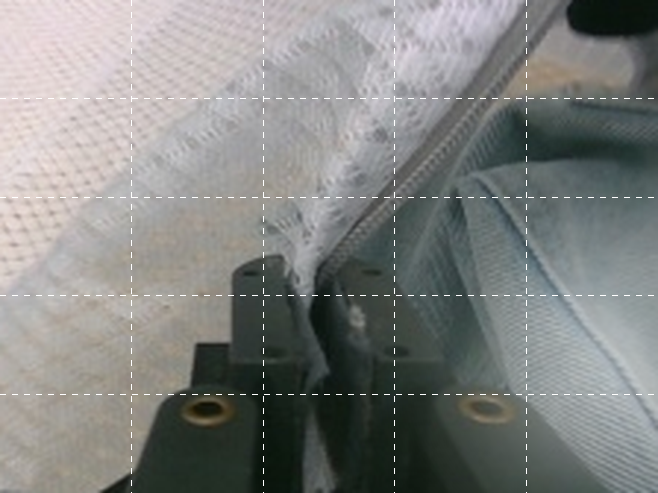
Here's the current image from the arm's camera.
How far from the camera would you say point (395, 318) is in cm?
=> 8.5
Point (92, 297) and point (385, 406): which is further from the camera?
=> point (92, 297)
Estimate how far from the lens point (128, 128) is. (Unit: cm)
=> 26.8
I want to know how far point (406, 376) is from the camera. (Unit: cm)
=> 7.4
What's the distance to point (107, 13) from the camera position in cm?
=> 31.8
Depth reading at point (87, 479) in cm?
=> 16.9
